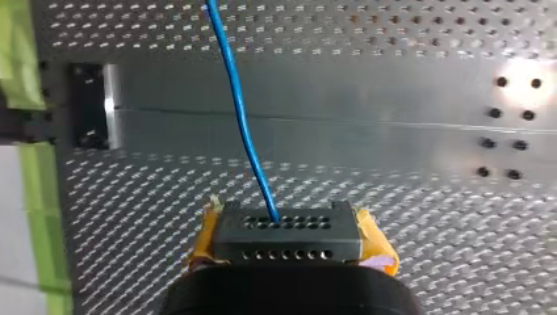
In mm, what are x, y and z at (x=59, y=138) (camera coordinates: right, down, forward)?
(-271, -37, 488)

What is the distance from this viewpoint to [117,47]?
1.453 ft

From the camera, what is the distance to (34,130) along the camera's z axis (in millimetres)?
491

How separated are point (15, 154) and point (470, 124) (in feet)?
1.775

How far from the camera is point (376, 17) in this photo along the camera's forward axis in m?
0.385

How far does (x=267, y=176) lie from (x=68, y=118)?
0.251m

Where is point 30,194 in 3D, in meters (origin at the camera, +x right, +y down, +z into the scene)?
(-0.326, 0.034, 0.519)

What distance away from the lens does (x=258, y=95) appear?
0.428 meters

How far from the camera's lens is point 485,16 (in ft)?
1.205

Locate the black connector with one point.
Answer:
(285, 230)

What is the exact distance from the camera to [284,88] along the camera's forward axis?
1.380ft

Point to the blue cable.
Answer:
(239, 110)

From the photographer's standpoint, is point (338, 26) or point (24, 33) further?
point (24, 33)

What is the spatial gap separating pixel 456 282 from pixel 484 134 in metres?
0.169

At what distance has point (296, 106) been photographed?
42.3 centimetres

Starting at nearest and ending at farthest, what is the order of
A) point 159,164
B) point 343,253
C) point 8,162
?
point 343,253, point 159,164, point 8,162

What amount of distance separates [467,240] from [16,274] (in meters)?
0.597

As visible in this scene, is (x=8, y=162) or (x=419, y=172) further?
(x=8, y=162)

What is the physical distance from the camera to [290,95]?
421 millimetres
